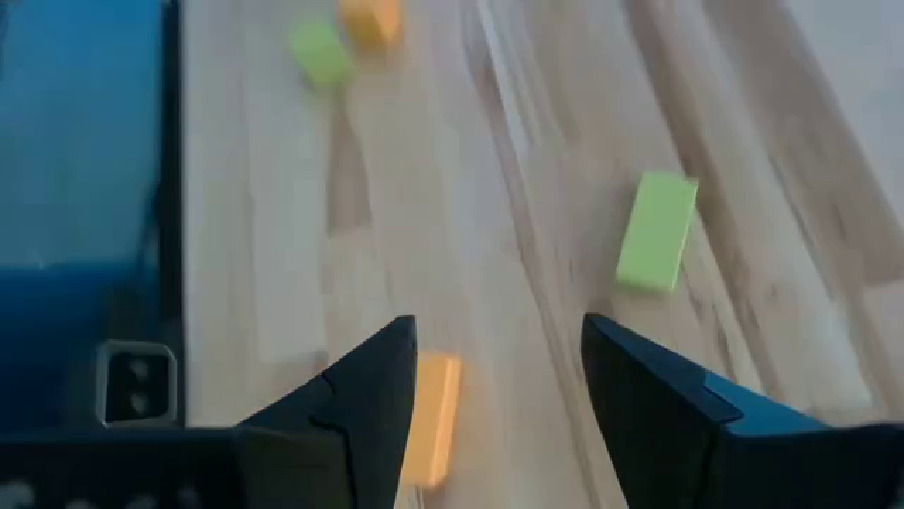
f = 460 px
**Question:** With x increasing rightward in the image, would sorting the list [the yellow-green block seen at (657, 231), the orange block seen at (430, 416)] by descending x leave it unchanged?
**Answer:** yes

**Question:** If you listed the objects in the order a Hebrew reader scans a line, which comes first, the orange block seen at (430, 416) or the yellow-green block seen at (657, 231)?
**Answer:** the yellow-green block

